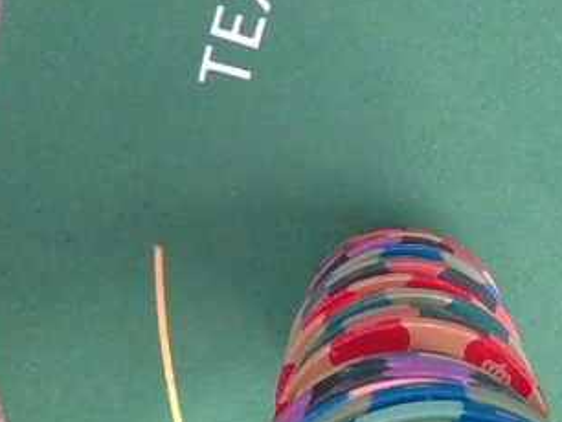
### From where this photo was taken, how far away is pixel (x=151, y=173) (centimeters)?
The camera is separated from pixel (x=151, y=173) by 15.9 cm.

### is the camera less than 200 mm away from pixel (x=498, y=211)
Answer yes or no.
Yes.

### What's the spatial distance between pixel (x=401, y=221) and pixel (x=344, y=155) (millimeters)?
The Euclidean distance from pixel (x=401, y=221) to pixel (x=344, y=155) measures 19 mm.

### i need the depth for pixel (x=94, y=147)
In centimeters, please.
Pixel (x=94, y=147) appears at a camera distance of 16.0 cm.

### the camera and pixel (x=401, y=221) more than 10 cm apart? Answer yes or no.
Yes.

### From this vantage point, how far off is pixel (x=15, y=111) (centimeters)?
Pixel (x=15, y=111) lies at roughly 16.1 cm from the camera.

